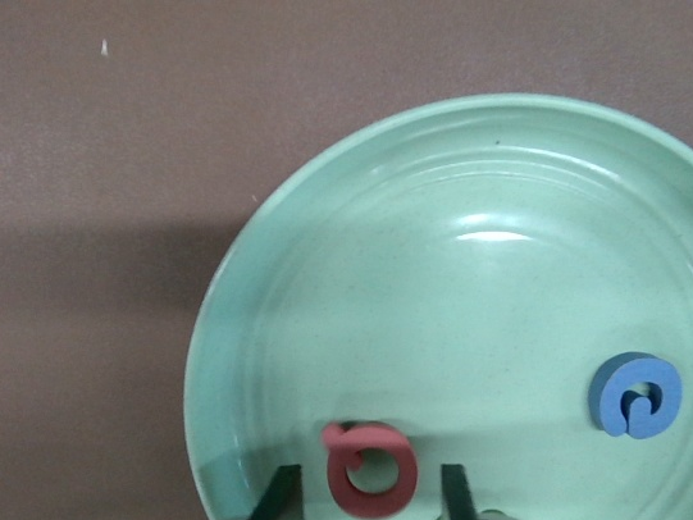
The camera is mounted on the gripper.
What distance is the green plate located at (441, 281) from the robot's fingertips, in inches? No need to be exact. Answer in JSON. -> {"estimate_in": 3}
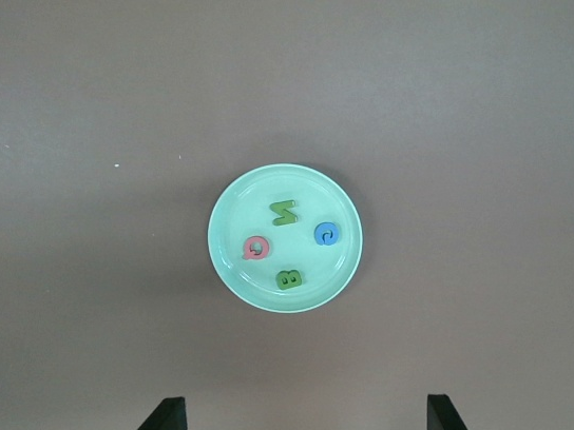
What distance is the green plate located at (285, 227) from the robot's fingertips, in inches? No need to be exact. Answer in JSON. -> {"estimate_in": 15}
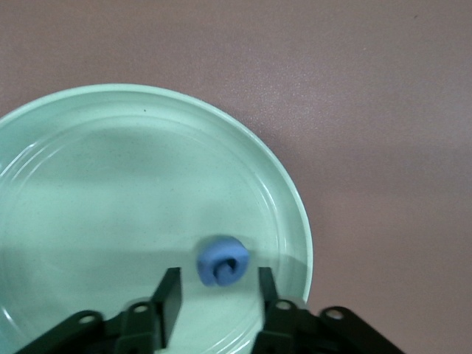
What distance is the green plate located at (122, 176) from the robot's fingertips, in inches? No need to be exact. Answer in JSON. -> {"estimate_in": 3}
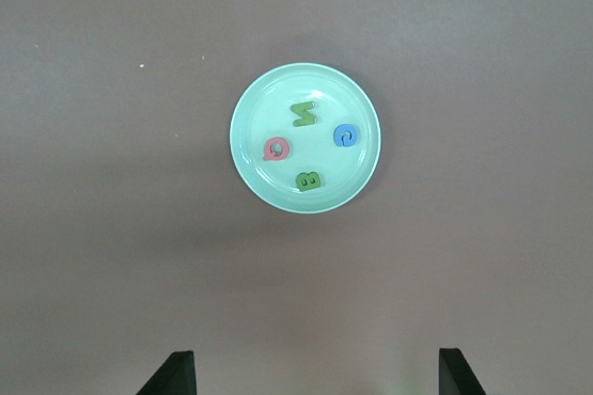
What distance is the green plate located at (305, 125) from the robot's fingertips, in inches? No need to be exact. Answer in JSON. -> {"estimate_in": 17}
